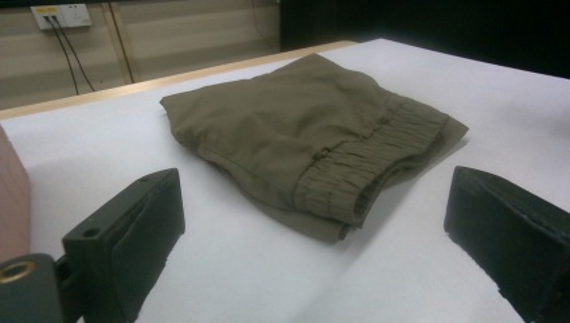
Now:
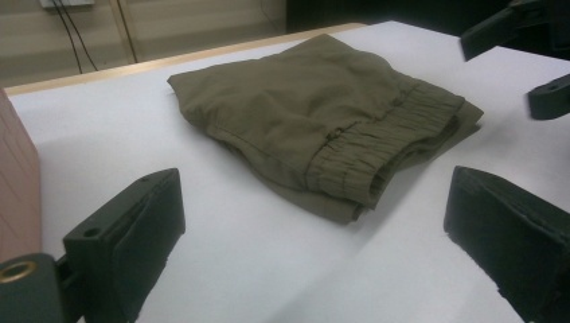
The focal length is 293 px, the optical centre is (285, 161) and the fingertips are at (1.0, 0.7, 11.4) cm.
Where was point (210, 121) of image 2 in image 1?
[200, 142]
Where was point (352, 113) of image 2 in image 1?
[340, 132]
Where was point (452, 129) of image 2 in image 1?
[438, 146]
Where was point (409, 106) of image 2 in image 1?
[395, 124]
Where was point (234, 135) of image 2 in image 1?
[223, 156]
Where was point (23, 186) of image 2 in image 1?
[12, 211]
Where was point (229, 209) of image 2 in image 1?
[218, 230]
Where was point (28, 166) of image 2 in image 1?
[18, 190]
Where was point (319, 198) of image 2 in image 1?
[306, 218]
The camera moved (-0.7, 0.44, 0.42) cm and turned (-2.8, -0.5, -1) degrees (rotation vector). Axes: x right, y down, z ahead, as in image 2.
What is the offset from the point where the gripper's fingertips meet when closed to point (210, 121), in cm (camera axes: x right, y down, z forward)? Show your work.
In image 1: (200, 142)
Lens distortion: small
Corrected for the turn = (200, 142) rotated by (2.8, 0.5, 1) degrees = (203, 126)
Shift in x = 203 - 210 = -7 px, too small to triangulate
Depth ~ 25.1 cm
Right of the camera = (x - centre x) * depth / focal length = (210 - 285) * 25.1 / 293 = -6.4 cm
Down from the camera = (y - centre y) * depth / focal length = (121 - 161) * 25.1 / 293 = -3.4 cm
From the fingertips = (right, down, depth) - fingertips = (-6.4, -3.4, 25.1) - (1.0, 0.7, 11.4) = (-7.4, -4.1, 13.7) cm
Between the fingers? no
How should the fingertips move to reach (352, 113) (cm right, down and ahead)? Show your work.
In image 1: (340, 132)
Lens distortion: small
Corrected for the turn = (340, 132) rotated by (2.8, 0.5, 1) degrees = (344, 118)
Shift in x = 344 - 352 = -8 px, too small to triangulate
Depth ~ 25.7 cm
Right of the camera = (x - centre x) * depth / focal length = (352 - 285) * 25.7 / 293 = 5.9 cm
Down from the camera = (y - centre y) * depth / focal length = (113 - 161) * 25.7 / 293 = -4.2 cm
From the fingertips = (right, down, depth) - fingertips = (5.9, -4.2, 25.7) - (1.0, 0.7, 11.4) = (4.9, -4.9, 14.3) cm
Between the fingers? no
